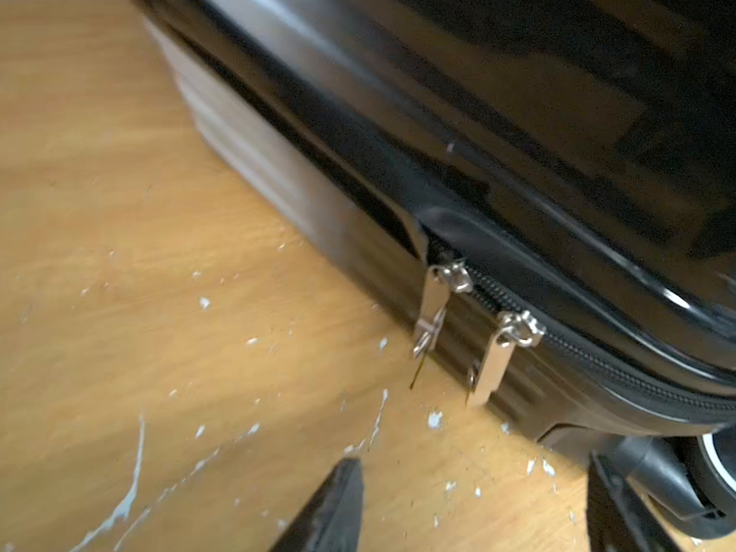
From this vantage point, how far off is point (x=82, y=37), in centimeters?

~40.7 cm

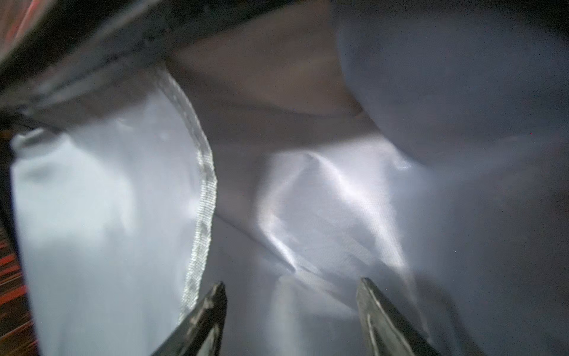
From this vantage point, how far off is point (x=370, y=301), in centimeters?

~8.0 cm

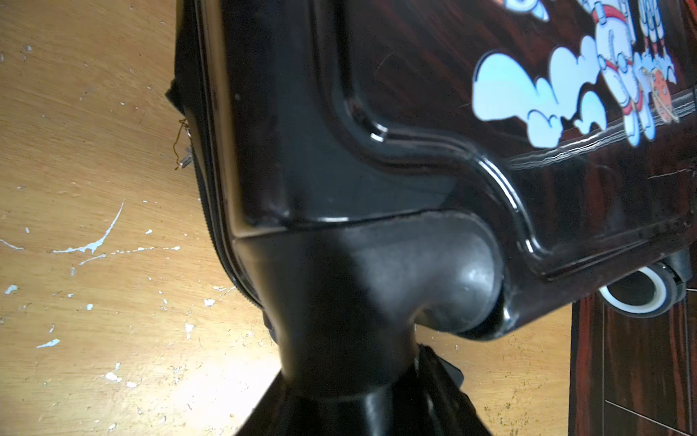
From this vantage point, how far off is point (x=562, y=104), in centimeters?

~10.7 cm

